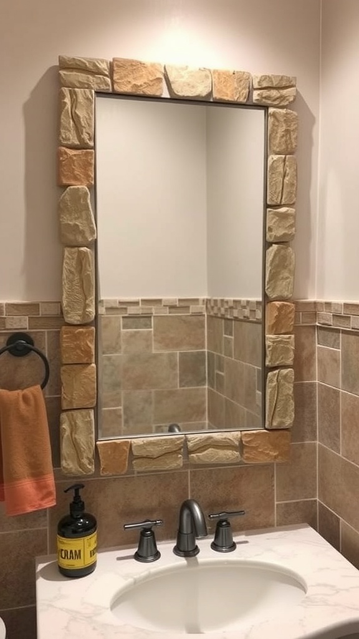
**Question:** Camera distance of the mirror at <179, 265>? Say it as you would aloud.
**Answer:** Seven feet.

**Question:** is the camera less than 15 feet away from the stone mirror frame
(Y/N)
**Answer:** Y.

**Question:** What is the direct line distance between the orange-toned stone block at <265, 446> and the black soap dispenser bottle at <76, 538>? Say it as you would aloud.
**Answer:** Two feet.

**Question:** The black soap dispenser bottle is how far from the camera? Say it as you would aloud.
**Answer:** Six feet.

**Question:** Tell me the distance from the camera to the spot at pixel <118, 88>. Say it as you would aloud.
**Answer:** Seven feet.

